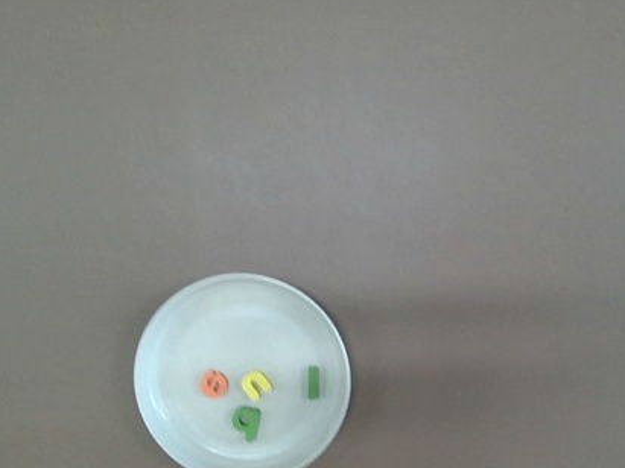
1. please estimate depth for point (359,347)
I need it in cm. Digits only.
55.5
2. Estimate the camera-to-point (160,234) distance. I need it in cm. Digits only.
56.4
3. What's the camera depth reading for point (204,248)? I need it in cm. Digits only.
56.2
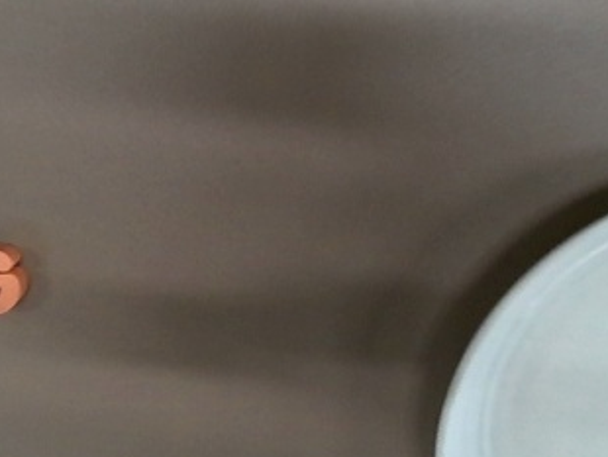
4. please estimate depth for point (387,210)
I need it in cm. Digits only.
25.4
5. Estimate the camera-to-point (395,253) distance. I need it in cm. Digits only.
25.9
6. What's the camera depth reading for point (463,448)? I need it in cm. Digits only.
26.0
